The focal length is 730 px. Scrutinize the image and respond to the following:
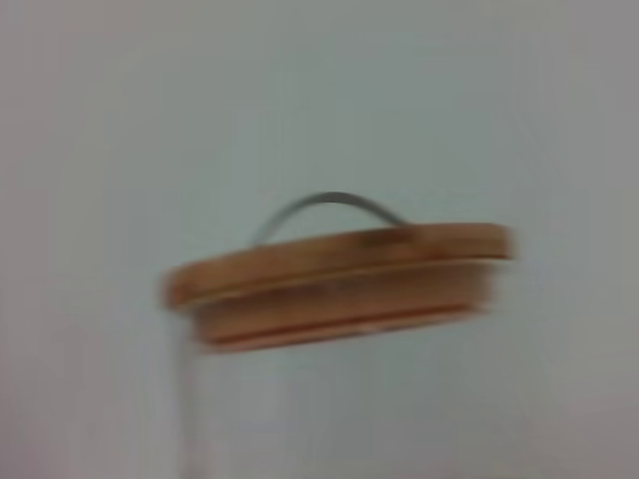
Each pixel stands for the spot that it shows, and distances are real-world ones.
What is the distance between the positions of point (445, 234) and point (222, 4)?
1.360 feet

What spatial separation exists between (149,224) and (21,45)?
22.2 centimetres

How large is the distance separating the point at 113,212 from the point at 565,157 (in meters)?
0.435

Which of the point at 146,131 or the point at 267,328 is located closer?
the point at 267,328

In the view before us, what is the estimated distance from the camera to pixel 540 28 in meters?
0.495

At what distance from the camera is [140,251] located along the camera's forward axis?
2.369 feet

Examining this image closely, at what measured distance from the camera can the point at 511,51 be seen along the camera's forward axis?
1.659 feet

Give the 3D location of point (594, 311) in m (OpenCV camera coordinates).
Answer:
(0.181, 0.047, 0.480)

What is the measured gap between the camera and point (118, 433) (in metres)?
0.772

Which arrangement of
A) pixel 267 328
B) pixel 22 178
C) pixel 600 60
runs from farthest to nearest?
pixel 22 178 > pixel 600 60 > pixel 267 328

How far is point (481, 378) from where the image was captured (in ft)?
1.715

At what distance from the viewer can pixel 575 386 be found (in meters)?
0.490

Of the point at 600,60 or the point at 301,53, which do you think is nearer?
the point at 600,60

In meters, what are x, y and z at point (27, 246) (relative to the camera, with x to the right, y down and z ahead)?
(-0.303, 0.008, 0.779)

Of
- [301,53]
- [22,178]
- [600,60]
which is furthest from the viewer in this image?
[22,178]

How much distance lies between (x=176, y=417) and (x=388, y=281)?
0.525 meters

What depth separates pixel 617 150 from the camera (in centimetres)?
46.9

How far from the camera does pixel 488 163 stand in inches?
20.25

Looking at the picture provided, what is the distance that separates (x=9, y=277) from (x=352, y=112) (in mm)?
443

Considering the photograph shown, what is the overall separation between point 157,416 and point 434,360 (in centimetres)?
34.0

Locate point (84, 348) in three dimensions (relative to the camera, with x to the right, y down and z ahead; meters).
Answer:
(-0.243, 0.113, 0.773)

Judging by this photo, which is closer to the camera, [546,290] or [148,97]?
[546,290]

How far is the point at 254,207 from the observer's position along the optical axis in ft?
2.062
